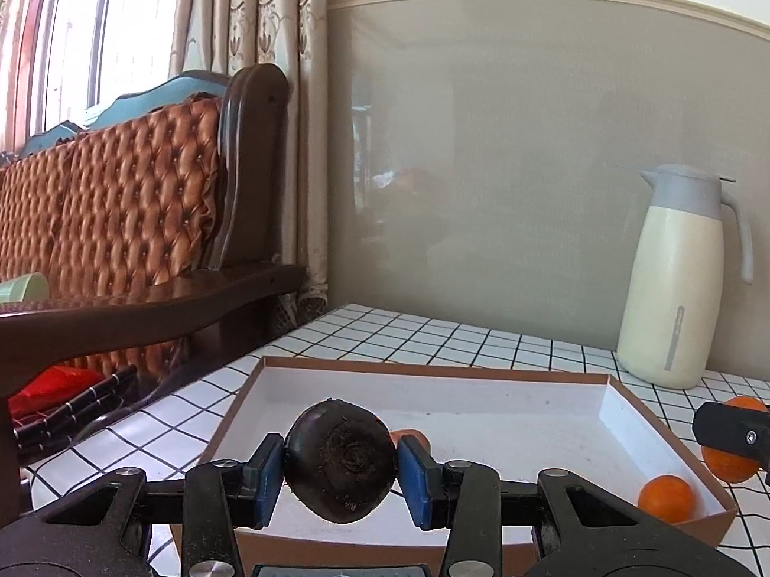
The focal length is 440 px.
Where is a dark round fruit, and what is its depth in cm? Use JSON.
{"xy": [340, 467], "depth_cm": 13.5}
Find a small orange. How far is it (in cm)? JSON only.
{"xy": [668, 499], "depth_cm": 21.1}
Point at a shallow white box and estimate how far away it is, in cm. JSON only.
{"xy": [514, 421], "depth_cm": 37.2}
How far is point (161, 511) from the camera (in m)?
0.09
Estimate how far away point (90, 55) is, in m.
1.07
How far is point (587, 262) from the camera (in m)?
0.57
